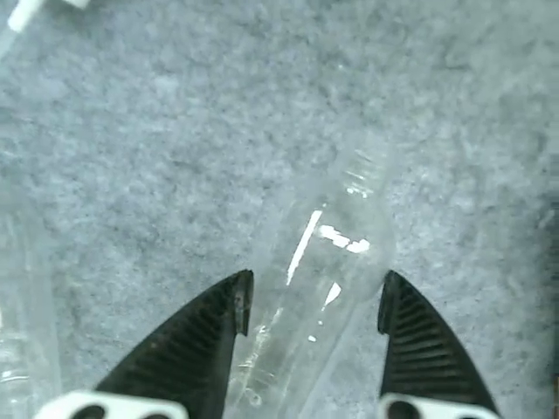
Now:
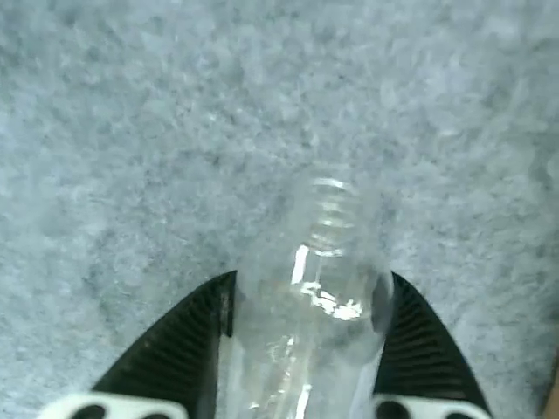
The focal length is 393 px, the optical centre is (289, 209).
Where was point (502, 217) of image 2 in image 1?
[489, 316]
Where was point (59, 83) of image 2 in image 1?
[178, 256]
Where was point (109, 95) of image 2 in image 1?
[210, 260]
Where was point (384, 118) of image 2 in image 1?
[395, 258]
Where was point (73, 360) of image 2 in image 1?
out of view
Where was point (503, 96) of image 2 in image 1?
[473, 239]
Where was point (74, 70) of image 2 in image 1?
[188, 247]
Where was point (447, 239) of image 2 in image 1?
hidden
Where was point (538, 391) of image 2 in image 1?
out of view
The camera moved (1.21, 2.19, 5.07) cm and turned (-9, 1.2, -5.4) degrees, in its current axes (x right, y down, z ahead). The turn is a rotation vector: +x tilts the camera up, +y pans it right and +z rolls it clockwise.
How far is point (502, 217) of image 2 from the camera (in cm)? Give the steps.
Same point in image 1: (489, 316)
Lens distortion: small
Without the rotation = (489, 316) rotated by (9, -1.2, 5.4) degrees = (465, 268)
Shift in y = 268 - 217 = 51 px
Pixels from centre = 268 - 209 = 59 px
Depth = (focal length · move down - pixels from centre · move ahead) / shift = (393 · 2.19 - 59 · 5.07) / 51 = (860.67 - 299.13) / 51 = 561.54 / 51 = 11.0 cm
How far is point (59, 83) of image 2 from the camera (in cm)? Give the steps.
Same point in image 1: (178, 256)
Lens distortion: small
Without the rotation = (178, 256) rotated by (9, -1.2, 5.4) degrees = (169, 183)
Shift in x = 169 - 59 = 110 px
Pixels from centre = 169 - 289 = -120 px
Depth = (focal length · move right - pixels from centre · move ahead) / shift = (393 · 1.21 - (-120) · 5.07) / 110 = (475.53 - (-608.4)) / 110 = 1083.93 / 110 = 9.9 cm
